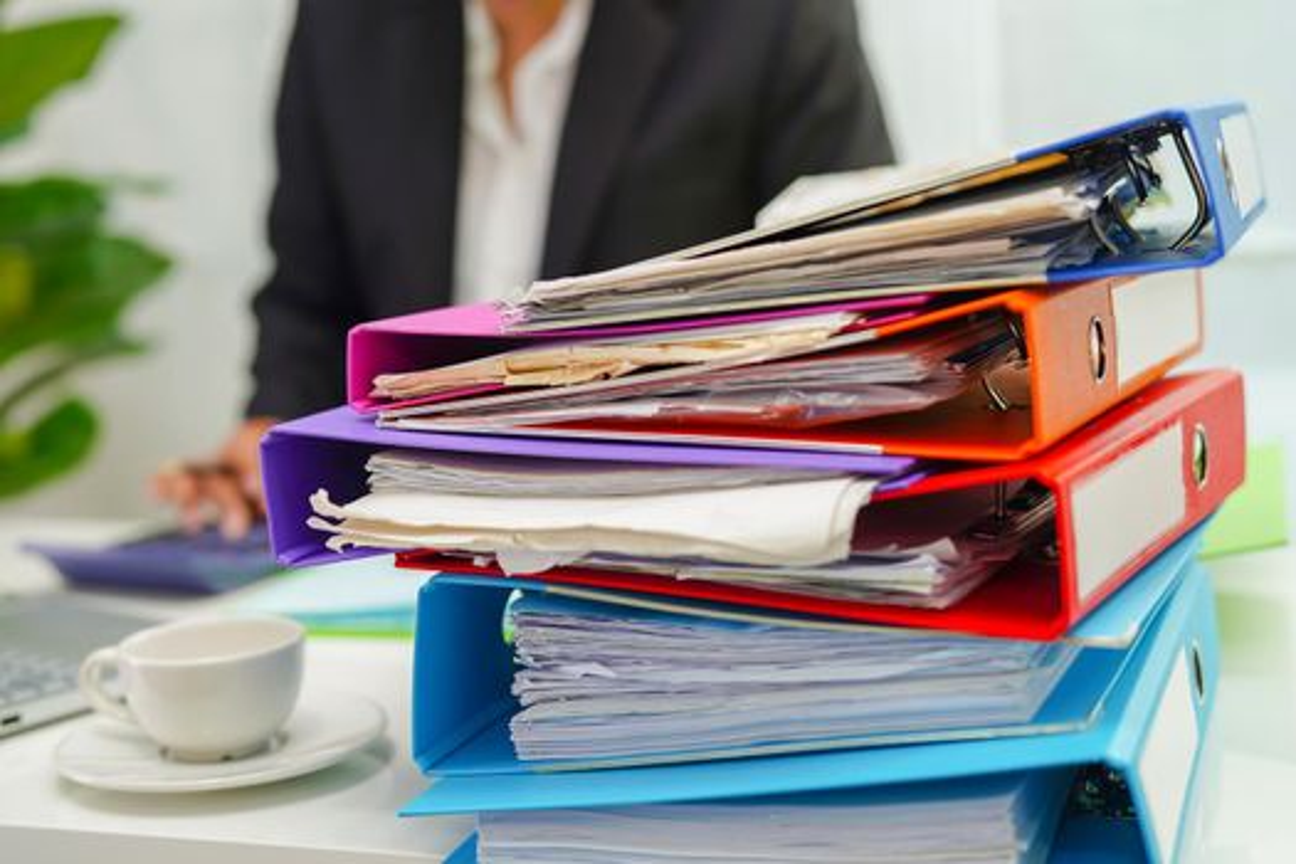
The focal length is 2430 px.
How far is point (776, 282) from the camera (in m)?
0.914
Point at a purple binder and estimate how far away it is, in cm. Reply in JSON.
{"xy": [361, 438], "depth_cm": 96.0}
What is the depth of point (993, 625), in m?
0.876
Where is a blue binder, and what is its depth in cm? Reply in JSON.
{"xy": [487, 670], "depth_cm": 104.1}
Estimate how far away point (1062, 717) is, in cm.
88.4
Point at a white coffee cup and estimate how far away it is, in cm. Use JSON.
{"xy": [203, 685], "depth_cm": 107.6}
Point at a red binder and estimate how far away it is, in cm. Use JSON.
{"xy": [1087, 490], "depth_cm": 88.0}
